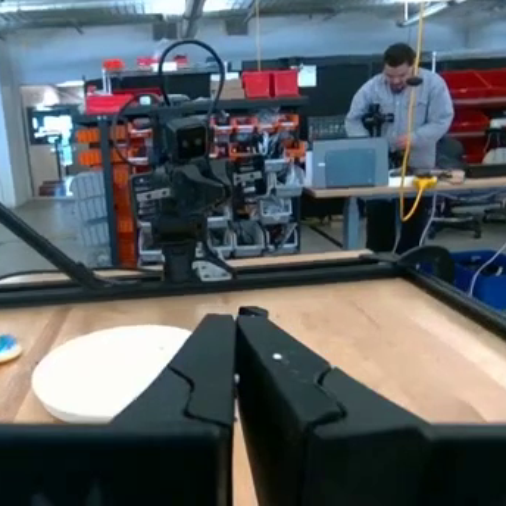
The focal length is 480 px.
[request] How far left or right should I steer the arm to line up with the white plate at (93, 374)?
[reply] Maybe 11.1 centimeters to the left.
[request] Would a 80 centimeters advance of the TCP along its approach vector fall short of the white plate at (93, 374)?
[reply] no
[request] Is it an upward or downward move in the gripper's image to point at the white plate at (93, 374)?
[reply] Shift down, then it points at the white plate at (93, 374).
